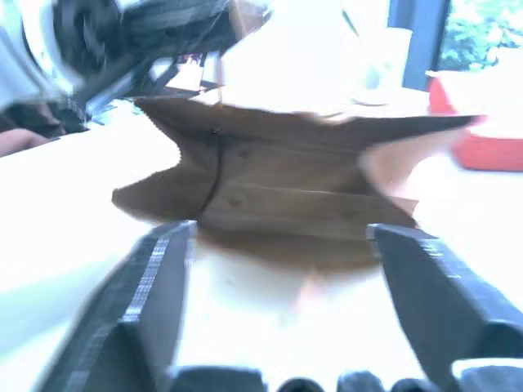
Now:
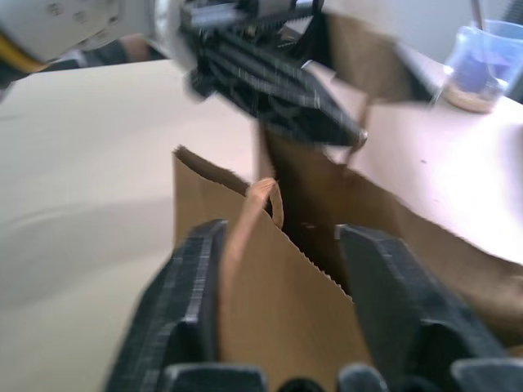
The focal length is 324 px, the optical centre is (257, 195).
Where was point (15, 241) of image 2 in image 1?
out of view
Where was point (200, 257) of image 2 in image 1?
on the gripper
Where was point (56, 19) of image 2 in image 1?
out of view
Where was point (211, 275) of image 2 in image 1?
on the gripper
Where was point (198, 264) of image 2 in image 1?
on the gripper
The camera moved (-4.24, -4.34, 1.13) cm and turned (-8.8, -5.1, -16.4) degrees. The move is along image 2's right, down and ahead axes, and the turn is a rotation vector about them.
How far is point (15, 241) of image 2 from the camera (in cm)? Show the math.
In image 1: out of view, so can't triangulate
Depth by eye ~ 26.2 cm
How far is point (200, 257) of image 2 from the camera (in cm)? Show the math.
In image 1: it moves with the camera, so can't triangulate
Depth by eye ~ 7.0 cm
